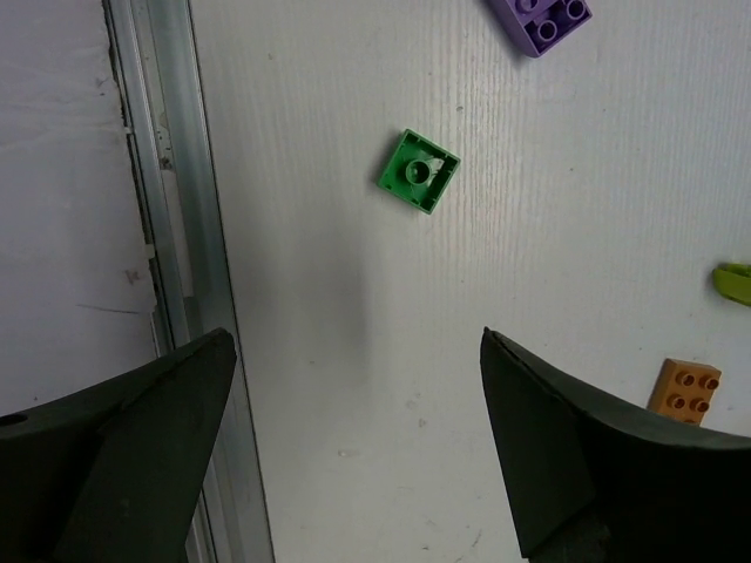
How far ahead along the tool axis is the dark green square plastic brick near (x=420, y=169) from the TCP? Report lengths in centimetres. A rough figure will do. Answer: 12 cm
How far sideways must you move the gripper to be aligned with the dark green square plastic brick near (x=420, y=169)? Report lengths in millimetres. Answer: right 29 mm
